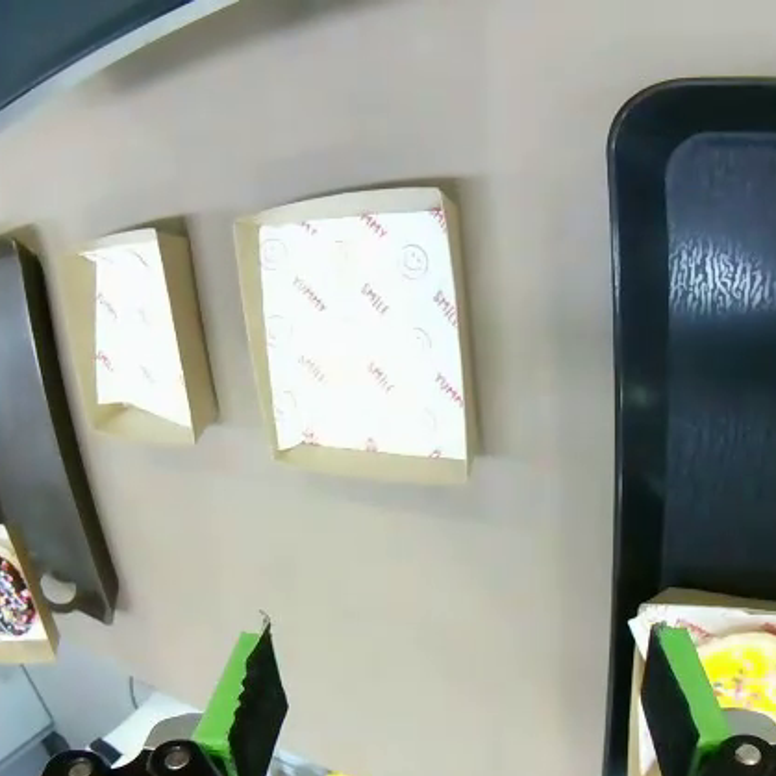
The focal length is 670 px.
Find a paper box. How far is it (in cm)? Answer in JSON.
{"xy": [349, 276], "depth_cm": 34.9}
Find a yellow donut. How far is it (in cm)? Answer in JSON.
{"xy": [756, 671], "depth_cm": 27.7}
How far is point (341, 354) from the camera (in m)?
0.37
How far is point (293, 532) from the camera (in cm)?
44.3
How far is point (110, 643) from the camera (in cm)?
67.5
